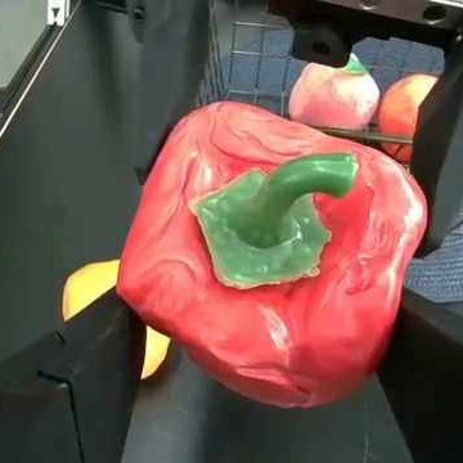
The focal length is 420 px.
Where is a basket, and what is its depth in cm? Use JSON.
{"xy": [252, 70], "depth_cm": 46.0}
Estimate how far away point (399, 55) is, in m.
0.496
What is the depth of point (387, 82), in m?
0.467
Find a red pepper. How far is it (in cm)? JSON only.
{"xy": [287, 336], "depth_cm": 8.7}
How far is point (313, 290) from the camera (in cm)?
8.9
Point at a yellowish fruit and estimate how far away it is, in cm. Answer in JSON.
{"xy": [93, 281], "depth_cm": 23.9}
